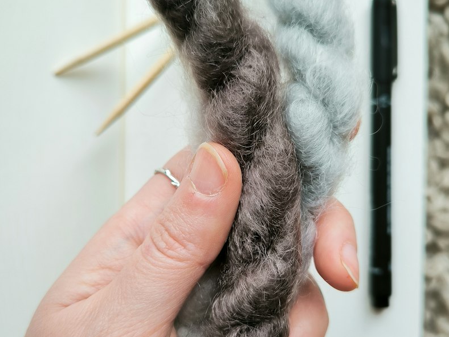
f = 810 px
How far away does the pen cap sit from the point where this was shot? Roughly is fine.
Answer:
It's 0.37 meters away.
Which is closer to the camera if you compare the spot at (178, 215) and the wooden knitting needle at (106, 45)?
Answer:
That's the spot at (178, 215).
Along the viewing direction, how far away is the spot at (384, 177)? Roughly is fine.
Answer:
Maybe 0.37 meters.
What's the z-distance of the black pen from the camera? Roughly is fine.
Answer:
Somewhere near 0.37 meters.
Find the distance between the blank white page at (354, 328) and the camera. Roughly is fine.
Answer:
Looks like 0.37 meters.
